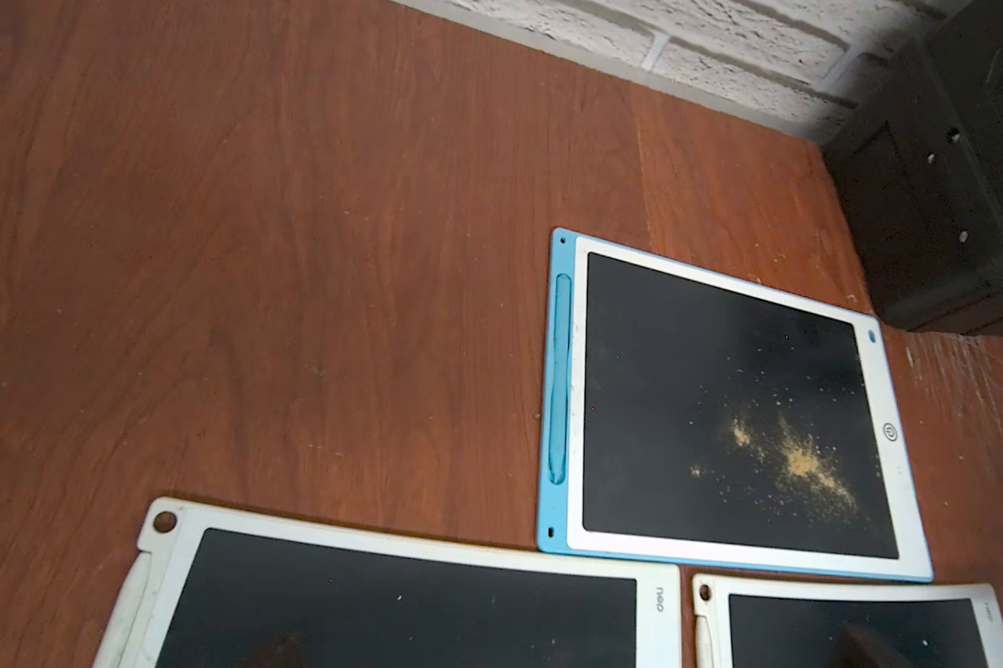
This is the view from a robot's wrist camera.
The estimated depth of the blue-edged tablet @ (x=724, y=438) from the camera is 347 millimetres.
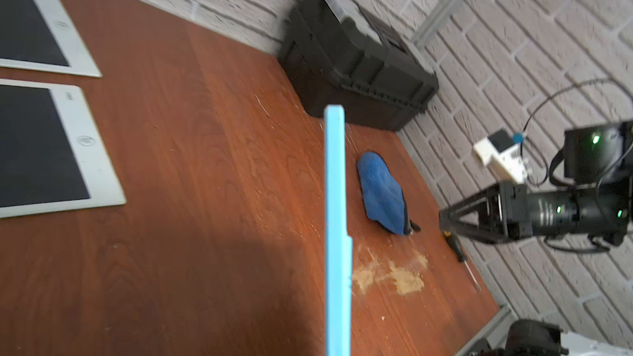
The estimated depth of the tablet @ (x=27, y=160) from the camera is 257 millimetres.
